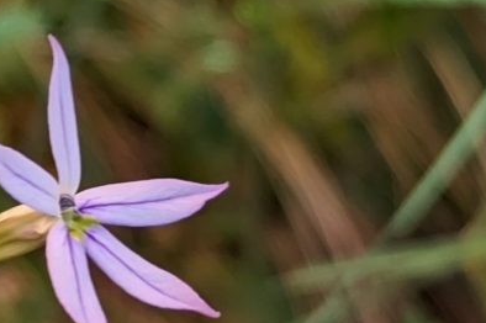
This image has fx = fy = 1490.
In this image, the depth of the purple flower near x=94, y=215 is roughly 0.13 meters.
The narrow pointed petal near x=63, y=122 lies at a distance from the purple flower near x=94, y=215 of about 0.01 meters.
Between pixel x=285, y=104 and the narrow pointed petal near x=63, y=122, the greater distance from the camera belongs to pixel x=285, y=104.
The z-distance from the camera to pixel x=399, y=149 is 0.29 meters.
